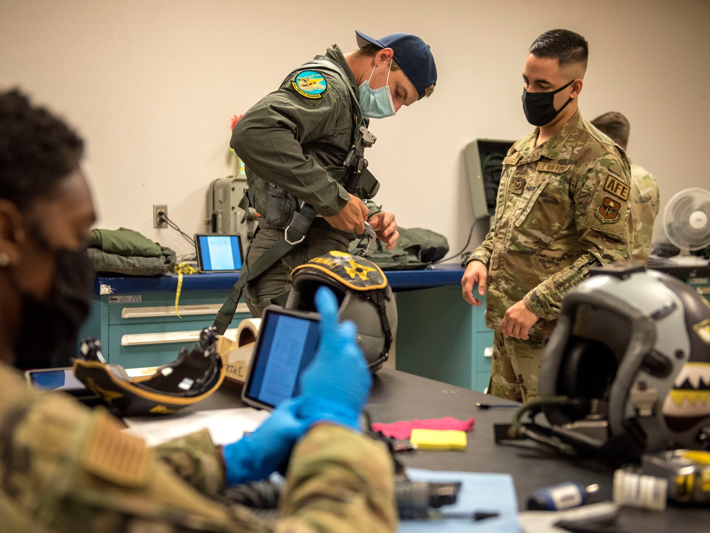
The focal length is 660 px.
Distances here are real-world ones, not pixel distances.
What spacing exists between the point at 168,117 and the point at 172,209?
0.49 metres

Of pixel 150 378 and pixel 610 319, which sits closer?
pixel 610 319

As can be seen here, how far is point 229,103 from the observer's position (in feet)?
12.0

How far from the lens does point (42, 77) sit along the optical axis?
331cm

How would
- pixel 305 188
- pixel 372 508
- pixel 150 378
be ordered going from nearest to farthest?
1. pixel 372 508
2. pixel 150 378
3. pixel 305 188

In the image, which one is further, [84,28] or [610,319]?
[84,28]

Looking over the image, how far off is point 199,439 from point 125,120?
292 centimetres

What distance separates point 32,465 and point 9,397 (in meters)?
0.07

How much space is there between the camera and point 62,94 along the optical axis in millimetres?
3357

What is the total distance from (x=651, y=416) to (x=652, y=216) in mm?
2692

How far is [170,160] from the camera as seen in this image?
357 centimetres

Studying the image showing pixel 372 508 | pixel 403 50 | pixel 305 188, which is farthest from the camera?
pixel 403 50

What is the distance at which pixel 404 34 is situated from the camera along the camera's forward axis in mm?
2214

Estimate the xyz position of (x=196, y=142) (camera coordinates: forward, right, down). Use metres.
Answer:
(3.61, -0.87, -0.68)

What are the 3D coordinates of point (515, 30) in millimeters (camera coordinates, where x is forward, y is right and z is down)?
(4414, 1064, -1560)

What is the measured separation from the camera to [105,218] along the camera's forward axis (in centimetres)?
344

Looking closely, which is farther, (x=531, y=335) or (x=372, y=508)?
(x=531, y=335)

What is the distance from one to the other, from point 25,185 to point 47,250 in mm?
69

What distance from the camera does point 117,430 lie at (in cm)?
59

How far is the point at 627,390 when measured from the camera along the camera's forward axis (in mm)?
981

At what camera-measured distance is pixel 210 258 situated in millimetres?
3069

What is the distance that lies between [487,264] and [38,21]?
2.59 metres

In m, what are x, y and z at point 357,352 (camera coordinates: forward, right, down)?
(0.81, 0.00, 0.11)
